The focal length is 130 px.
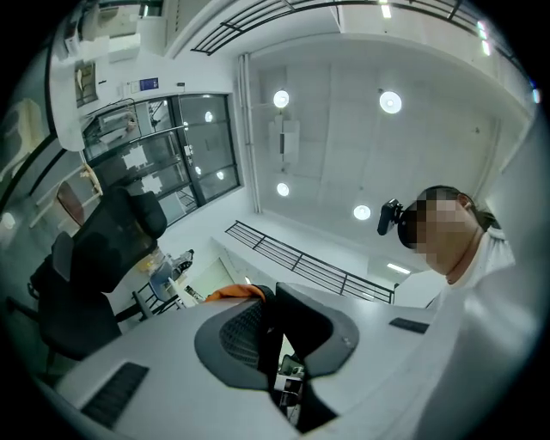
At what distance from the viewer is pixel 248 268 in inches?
167.25

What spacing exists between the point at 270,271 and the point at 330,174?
4023 millimetres

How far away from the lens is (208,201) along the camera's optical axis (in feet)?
14.756

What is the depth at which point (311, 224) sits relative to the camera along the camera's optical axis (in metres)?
5.389

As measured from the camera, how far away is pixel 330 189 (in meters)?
4.818

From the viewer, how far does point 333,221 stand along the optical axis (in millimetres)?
5334

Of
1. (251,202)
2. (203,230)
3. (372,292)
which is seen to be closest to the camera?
(372,292)

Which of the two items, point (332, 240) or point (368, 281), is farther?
point (332, 240)

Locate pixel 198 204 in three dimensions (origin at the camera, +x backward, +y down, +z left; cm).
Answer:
(-421.1, -51.6, 265.0)

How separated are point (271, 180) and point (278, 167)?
31.19 inches

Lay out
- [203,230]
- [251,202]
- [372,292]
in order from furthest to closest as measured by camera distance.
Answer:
[251,202]
[203,230]
[372,292]

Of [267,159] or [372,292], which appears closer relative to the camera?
[372,292]

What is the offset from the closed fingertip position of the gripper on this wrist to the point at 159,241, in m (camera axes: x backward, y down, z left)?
(-2.935, 0.598, 3.344)

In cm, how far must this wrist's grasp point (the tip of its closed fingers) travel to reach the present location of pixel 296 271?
396.3

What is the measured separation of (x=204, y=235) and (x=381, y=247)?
23.290ft

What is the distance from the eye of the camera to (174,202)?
339.3 cm

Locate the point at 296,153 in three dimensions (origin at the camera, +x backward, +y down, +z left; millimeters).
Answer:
(-4047, -2216, -757)

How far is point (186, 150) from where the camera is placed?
312.8cm

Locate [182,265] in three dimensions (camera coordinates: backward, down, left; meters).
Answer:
(-2.970, 1.222, 2.450)

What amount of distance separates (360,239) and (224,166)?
617.3 centimetres

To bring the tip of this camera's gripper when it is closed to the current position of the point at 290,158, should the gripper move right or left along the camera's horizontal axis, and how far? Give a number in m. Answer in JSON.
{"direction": "right", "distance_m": 0.571}

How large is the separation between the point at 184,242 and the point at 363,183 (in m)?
6.439

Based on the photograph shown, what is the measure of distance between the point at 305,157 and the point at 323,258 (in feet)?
12.293

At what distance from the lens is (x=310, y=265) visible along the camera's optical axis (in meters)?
3.891

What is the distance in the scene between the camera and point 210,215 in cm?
441.3

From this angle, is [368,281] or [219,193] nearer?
[368,281]

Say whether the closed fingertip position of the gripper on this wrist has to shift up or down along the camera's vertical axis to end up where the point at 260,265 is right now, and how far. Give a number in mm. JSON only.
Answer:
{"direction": "down", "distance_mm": 1362}
